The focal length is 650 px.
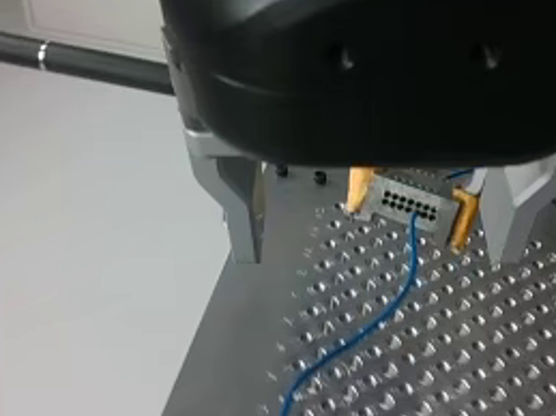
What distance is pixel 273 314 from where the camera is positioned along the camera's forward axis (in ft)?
1.273

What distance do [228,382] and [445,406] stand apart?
117 millimetres

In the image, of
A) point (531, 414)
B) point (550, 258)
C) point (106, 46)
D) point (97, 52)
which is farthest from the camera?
point (106, 46)

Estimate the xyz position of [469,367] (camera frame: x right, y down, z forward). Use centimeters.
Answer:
(10.9, 9.1, 36.4)

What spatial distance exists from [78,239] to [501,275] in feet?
3.633

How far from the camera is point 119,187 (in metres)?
1.508

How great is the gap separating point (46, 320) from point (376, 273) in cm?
94.2

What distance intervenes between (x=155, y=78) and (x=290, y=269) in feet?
1.007

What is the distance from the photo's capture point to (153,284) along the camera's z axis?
1.291 m

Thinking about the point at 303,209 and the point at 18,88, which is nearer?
the point at 303,209

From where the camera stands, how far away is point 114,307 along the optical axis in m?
1.239

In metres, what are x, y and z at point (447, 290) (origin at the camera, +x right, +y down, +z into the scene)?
(0.109, 0.053, 0.412)

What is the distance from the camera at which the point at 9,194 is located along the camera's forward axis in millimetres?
1474

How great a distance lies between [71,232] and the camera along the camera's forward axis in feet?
4.569

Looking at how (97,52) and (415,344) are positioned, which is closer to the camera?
(415,344)

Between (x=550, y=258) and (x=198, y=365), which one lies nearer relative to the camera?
(x=198, y=365)

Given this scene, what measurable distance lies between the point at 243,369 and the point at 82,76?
415 millimetres

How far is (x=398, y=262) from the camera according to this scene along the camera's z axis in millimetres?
425

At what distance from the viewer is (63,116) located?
5.572 feet

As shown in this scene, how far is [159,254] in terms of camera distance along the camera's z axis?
135.5 centimetres

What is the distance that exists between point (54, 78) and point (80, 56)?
4.124ft

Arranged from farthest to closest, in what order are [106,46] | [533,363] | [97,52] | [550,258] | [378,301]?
[106,46]
[97,52]
[550,258]
[378,301]
[533,363]

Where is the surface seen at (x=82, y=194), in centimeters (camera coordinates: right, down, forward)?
(-43.0, -3.1, 148.6)
